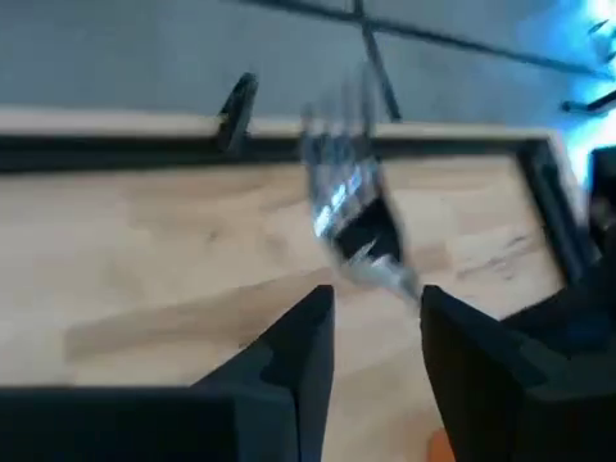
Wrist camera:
How far do you reckon the surface at (324, 390) is from the surface at (345, 326)?
~0.27 m.
Measure the straight-line distance from the surface at (540, 77) to the surface at (267, 103).
~2.13 m.
Depth estimate for the surface at (127, 137), please.
~0.30 m.
Quick one: depth of the surface at (267, 103)?
~1.45 m.
Which one is more in the foreground, the surface at (324, 390) or the surface at (592, 113)?
The surface at (324, 390).
Say which is nearer to the lens: the surface at (286, 22) or the surface at (345, 326).
The surface at (345, 326).
